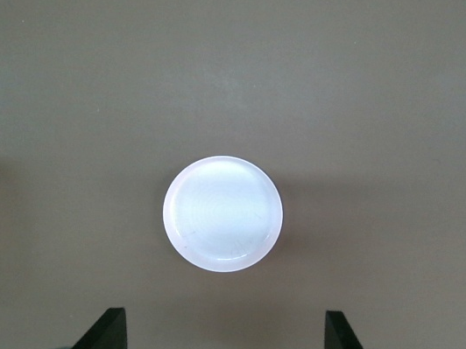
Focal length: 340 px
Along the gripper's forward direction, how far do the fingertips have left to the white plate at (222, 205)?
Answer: 0.375 meters
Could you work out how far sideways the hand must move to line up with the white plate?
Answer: 0.030 meters to the left
